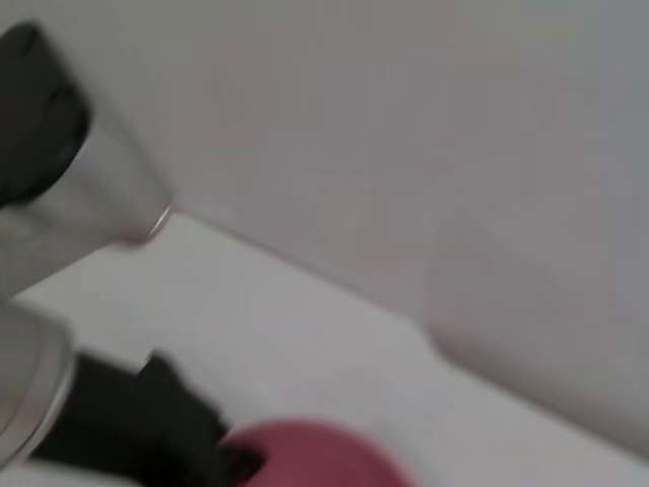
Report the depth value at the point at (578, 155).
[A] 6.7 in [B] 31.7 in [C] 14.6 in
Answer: C
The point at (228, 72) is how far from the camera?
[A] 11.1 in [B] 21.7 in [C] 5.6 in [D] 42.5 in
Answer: B
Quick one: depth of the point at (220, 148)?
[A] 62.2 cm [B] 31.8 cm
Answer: A
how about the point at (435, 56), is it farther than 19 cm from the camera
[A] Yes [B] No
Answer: A
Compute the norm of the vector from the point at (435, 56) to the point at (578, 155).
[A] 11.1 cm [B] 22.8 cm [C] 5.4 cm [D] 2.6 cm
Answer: A
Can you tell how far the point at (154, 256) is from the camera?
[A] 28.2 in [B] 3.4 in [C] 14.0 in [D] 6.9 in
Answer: A
